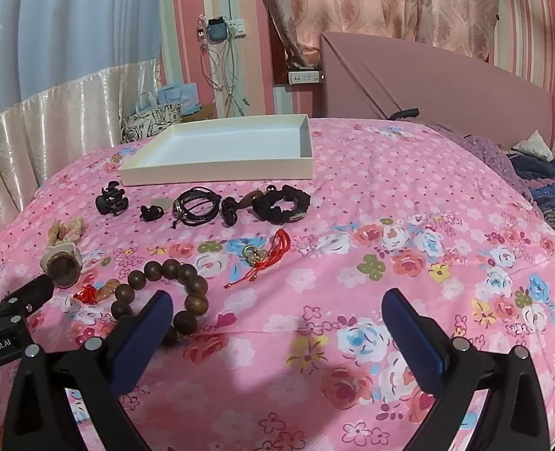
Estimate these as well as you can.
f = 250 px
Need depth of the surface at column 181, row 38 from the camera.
roughly 89.8 cm

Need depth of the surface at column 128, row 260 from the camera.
roughly 24.4 cm

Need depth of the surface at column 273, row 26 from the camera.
roughly 89.1 cm

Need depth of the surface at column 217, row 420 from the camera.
roughly 12.3 cm

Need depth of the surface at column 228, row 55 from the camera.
roughly 97.5 cm

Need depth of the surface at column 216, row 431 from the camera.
roughly 11.7 cm

